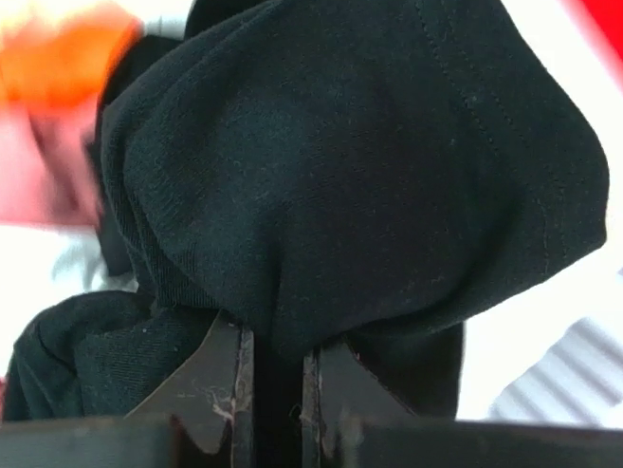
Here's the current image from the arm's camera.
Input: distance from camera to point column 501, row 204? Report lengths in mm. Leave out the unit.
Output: 129
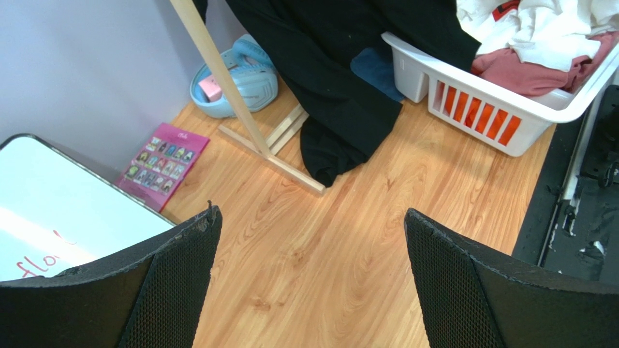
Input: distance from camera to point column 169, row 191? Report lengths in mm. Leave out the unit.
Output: 611
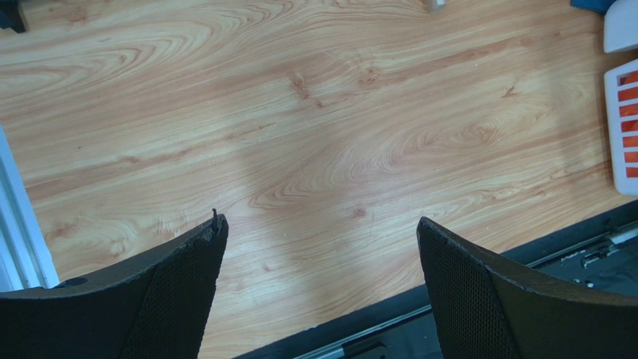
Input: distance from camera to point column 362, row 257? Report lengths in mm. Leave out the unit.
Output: 407
